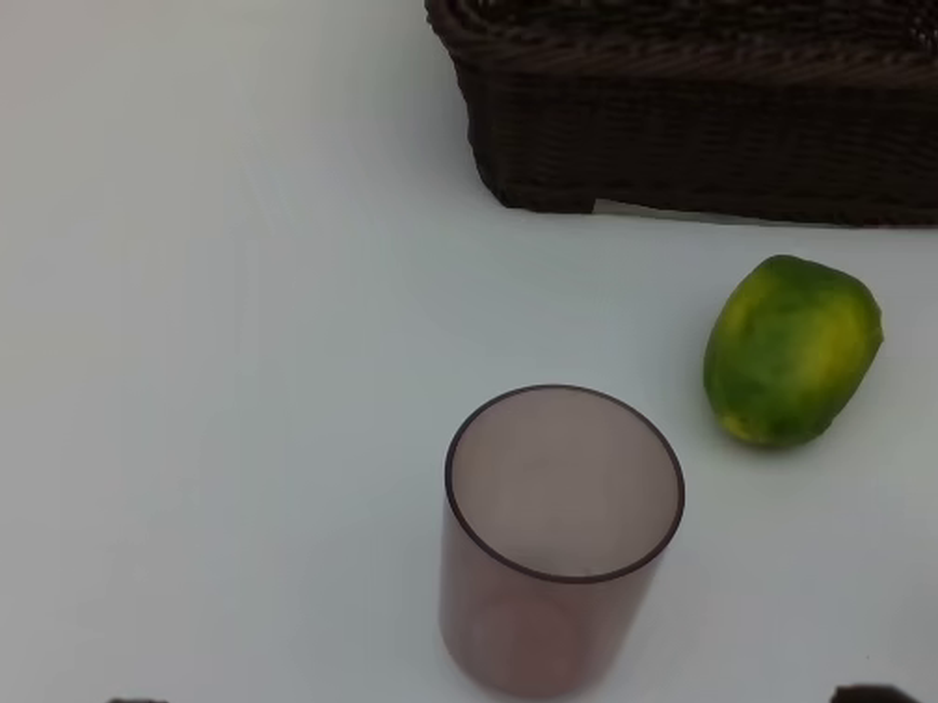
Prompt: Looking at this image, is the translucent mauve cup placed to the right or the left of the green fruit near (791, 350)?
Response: left

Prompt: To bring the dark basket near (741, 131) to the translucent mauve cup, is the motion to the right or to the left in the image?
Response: left

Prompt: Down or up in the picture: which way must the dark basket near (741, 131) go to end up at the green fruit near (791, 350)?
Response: down

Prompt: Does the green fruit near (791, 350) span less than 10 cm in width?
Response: Yes.

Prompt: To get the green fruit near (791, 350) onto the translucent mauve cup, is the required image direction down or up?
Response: down

